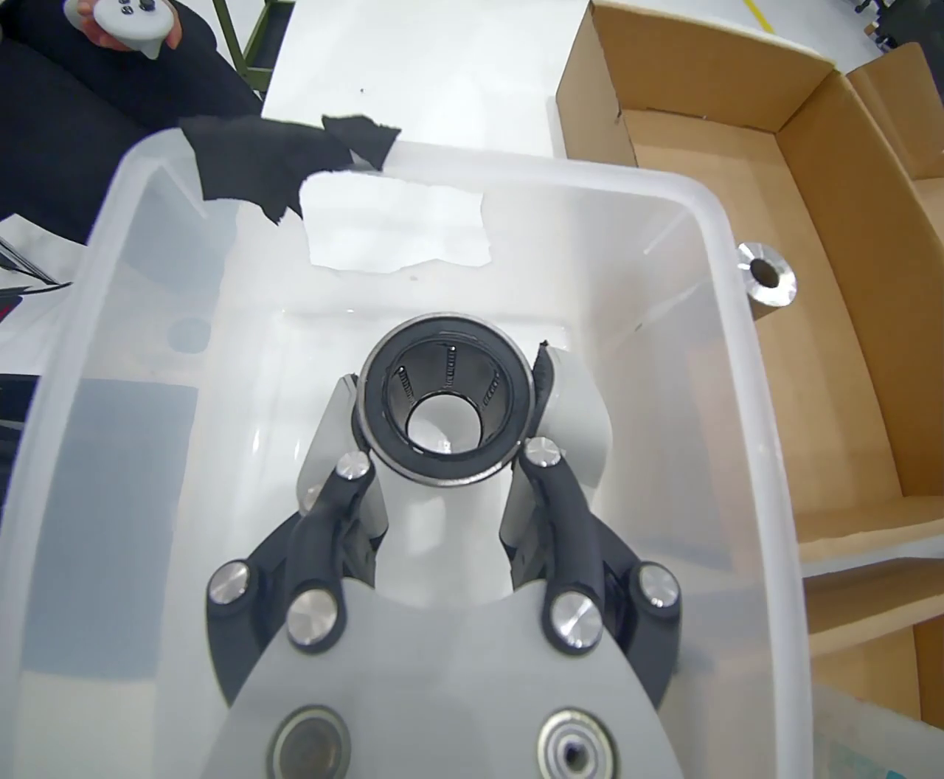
The black cylindrical bearing seen at (x=444, y=339) less wide than 10 centimetres? Answer yes or no.
yes
Tell me the distance between the camera and the black cylindrical bearing seen at (x=444, y=339). No need to be exact.
11 centimetres
